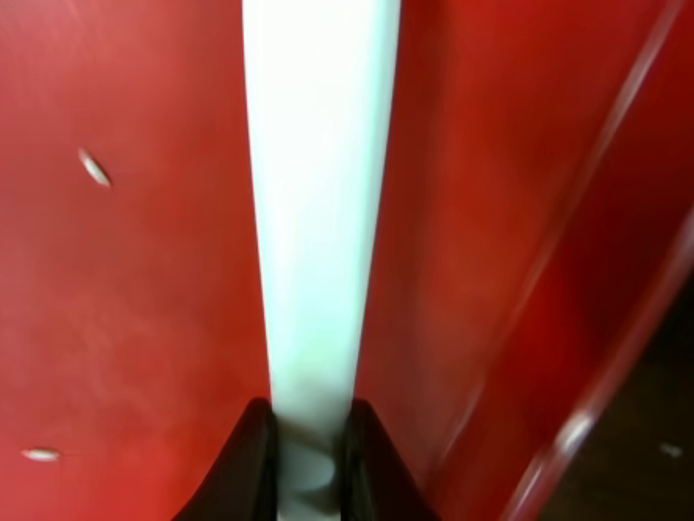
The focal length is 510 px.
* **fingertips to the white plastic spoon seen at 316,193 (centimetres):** 4.4
